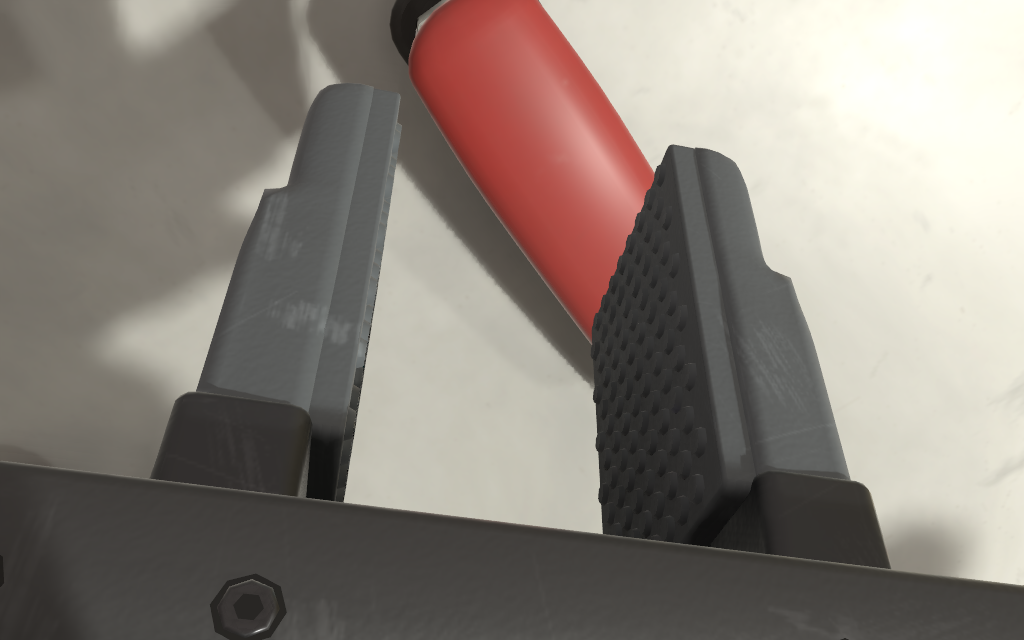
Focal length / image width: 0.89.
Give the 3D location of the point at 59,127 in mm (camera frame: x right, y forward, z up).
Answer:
(-122, 248, 52)

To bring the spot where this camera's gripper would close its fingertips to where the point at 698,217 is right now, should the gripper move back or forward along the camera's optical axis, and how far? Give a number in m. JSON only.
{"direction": "back", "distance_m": 0.021}

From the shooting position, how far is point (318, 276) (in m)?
0.09

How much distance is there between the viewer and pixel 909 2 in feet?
0.83

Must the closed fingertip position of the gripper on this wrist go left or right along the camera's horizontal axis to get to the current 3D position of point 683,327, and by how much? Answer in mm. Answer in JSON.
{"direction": "right", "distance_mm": 20}

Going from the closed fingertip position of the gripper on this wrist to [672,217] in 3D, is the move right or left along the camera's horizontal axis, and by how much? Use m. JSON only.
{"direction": "right", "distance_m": 0.020}

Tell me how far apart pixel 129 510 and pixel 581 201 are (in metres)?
0.15

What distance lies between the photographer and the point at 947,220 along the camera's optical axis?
0.28 metres

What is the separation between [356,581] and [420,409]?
0.23m

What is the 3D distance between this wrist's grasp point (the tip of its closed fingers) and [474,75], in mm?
74

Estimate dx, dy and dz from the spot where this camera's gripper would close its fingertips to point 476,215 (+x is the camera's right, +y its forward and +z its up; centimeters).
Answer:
(-1.0, 13.5, 1.7)

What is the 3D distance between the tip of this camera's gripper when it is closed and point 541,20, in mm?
80

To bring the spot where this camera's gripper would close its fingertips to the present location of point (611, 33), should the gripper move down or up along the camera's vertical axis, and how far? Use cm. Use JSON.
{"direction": "up", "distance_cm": 6.4}

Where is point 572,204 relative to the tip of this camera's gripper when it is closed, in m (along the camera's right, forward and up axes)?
(0.014, 0.075, 0.012)

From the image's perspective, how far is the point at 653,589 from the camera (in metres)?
0.07

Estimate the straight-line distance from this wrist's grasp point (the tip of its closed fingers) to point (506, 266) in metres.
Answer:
0.14

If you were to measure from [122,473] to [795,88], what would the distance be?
9.23 inches

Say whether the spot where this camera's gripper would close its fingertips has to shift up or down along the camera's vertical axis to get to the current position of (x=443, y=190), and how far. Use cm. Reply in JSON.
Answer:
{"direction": "up", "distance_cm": 2.3}

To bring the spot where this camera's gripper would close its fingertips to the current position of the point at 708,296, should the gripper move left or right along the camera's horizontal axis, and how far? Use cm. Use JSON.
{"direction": "right", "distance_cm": 2.2}

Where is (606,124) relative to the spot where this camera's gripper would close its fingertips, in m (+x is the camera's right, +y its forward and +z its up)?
(0.021, 0.071, 0.029)
